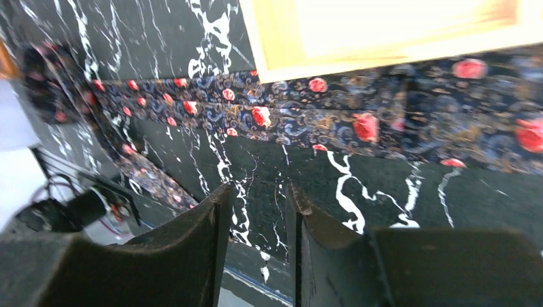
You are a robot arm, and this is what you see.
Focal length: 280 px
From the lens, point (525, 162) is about 0.14 m away.
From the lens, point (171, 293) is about 0.06 m away.
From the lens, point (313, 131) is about 0.21 m away.
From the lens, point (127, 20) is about 0.28 m away.
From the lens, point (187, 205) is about 0.37 m away.
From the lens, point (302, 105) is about 0.21 m away.
